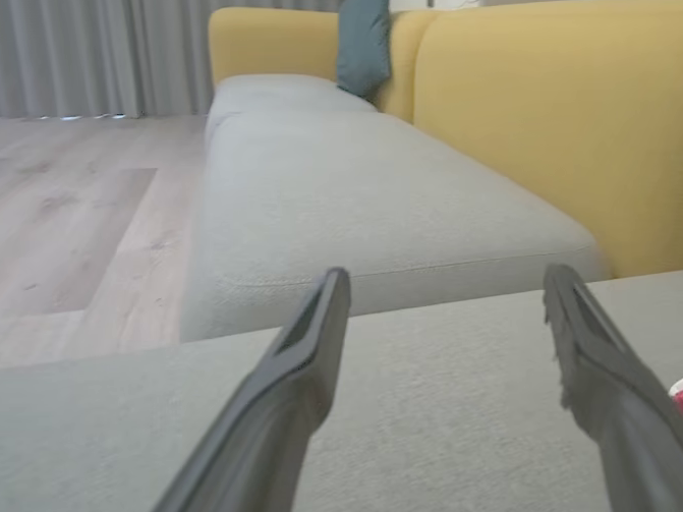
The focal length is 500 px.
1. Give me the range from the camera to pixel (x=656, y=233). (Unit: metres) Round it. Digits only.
0.62
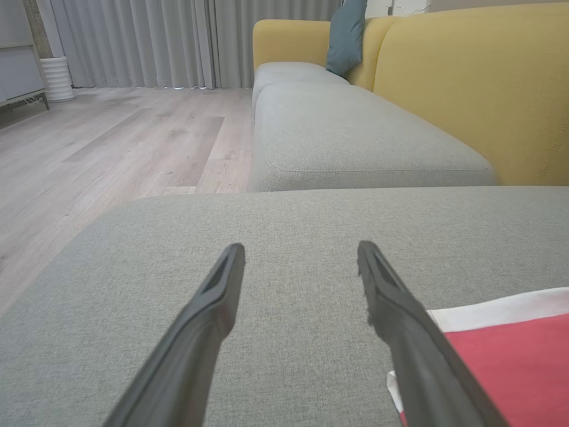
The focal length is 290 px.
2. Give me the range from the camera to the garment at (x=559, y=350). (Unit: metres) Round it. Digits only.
0.16
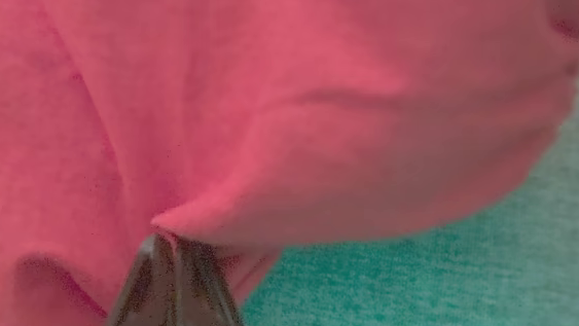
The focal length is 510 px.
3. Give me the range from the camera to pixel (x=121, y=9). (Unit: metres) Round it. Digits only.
0.09
